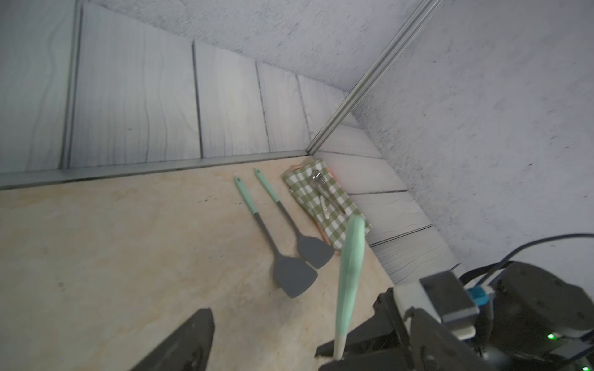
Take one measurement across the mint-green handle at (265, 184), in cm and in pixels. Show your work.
Physical span ≈ 11.5 cm
Opposite edges: (255, 168), (277, 202)
Apparent span = √((277 − 255)² + (202 − 168)²) = 40 px
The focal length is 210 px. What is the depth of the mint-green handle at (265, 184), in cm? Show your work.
Depth = focal length × physical span ÷ apparent span = 210 × 11.5 ÷ 40 = 60.4 cm
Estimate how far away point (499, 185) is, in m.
0.534
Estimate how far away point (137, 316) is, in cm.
30.7
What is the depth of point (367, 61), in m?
0.618
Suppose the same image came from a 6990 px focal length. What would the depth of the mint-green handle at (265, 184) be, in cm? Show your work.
Depth = focal length × physical span ÷ apparent span = 6990 × 11.5 ÷ 40 = 2009.6 cm
